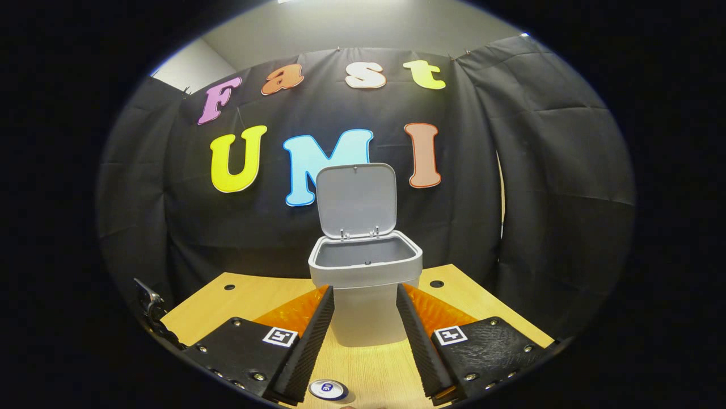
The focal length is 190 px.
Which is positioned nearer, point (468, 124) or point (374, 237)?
point (374, 237)

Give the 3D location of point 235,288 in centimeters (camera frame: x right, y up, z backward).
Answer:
(-51.3, -35.0, -51.2)

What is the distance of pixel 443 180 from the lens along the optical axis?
0.71 metres

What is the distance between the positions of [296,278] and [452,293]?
2.040 ft

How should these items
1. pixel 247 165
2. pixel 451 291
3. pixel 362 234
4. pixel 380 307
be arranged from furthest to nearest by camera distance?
1. pixel 247 165
2. pixel 451 291
3. pixel 362 234
4. pixel 380 307

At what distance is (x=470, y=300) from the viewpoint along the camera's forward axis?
0.43 meters

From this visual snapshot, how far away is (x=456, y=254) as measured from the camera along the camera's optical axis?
755 millimetres

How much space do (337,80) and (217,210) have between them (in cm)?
84.3

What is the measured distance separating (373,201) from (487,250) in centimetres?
68.9

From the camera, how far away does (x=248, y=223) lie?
641 mm

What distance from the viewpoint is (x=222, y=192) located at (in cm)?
60.1

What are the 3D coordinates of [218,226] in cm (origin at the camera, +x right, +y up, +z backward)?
(-66.8, -8.1, -62.2)

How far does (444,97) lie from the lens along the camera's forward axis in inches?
24.91

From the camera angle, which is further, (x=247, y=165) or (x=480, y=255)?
(x=480, y=255)

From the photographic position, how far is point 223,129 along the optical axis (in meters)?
0.56

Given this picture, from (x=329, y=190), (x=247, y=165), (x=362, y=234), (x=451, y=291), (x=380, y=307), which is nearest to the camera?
(x=380, y=307)

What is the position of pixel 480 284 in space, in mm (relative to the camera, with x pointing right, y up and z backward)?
(619, -447, -747)

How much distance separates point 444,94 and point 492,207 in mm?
648

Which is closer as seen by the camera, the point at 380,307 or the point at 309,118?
the point at 380,307

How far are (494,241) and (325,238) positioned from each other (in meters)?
0.78

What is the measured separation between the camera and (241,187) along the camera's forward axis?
60.1cm

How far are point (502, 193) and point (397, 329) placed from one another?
75.0 cm

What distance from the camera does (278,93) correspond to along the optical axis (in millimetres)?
577
